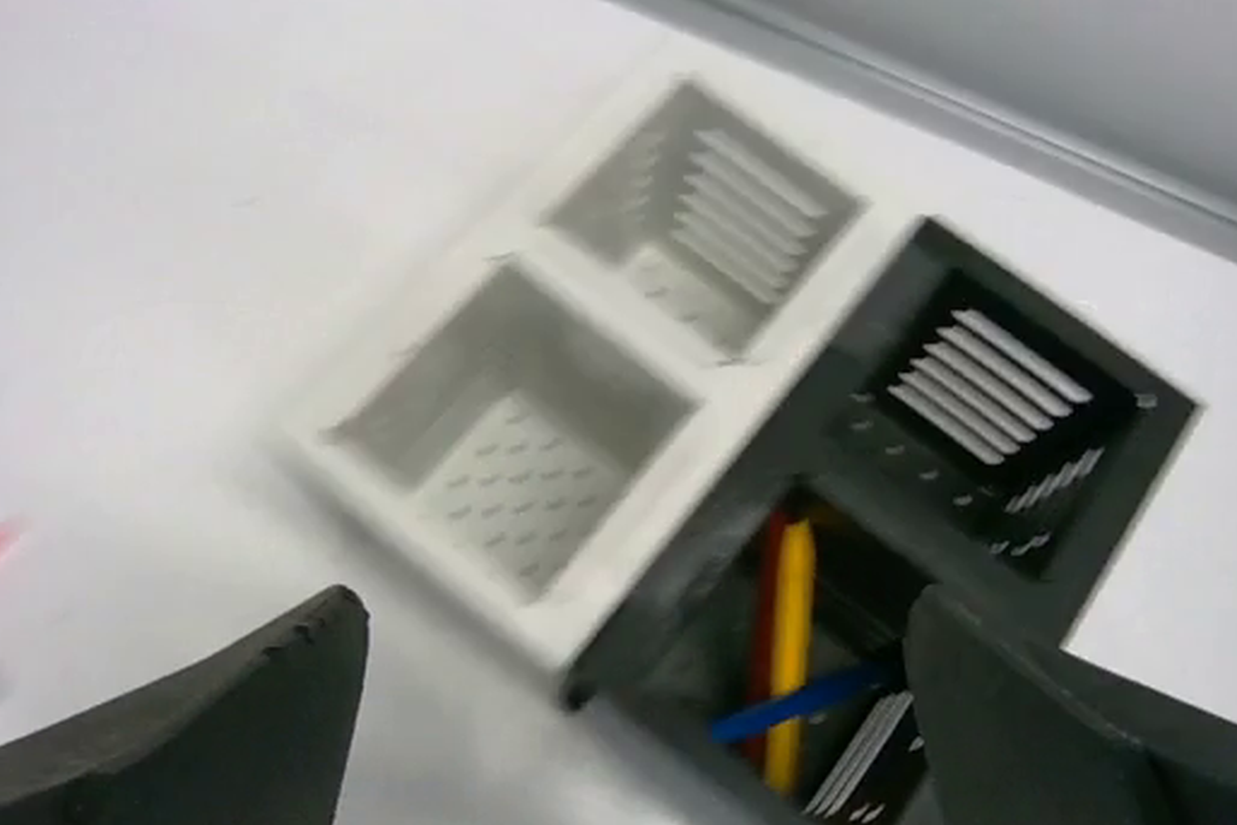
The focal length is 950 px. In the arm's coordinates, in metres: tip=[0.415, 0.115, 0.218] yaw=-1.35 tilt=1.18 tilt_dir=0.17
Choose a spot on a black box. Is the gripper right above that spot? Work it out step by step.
Black box: at (918, 508)
Spot straight below the gripper: (594, 683)
Gap right in the image ≈ 0.092 m
Gap up in the image ≈ 0.049 m
Image right, in the arm's axes = (cos(yaw), sin(yaw)) = (cos(-1.35), sin(-1.35)) = (0.219, -0.976)
Image up, in the arm's axes = (-sin(yaw), cos(yaw)) = (0.976, 0.219)
Move = gap right * image right + gap up * image up = 0.092 * (0.219, -0.976) + 0.049 * (0.976, 0.219) = (0.068, -0.079) m
Target = tip + move = (0.415, 0.115) + (0.068, -0.079) = (0.483, 0.036) m
Length of the move = sqrt(0.068^2 + (-0.079)^2) = 0.104 m
Lined up (within 0.02 m)? 0.104 >= 0.02, so no
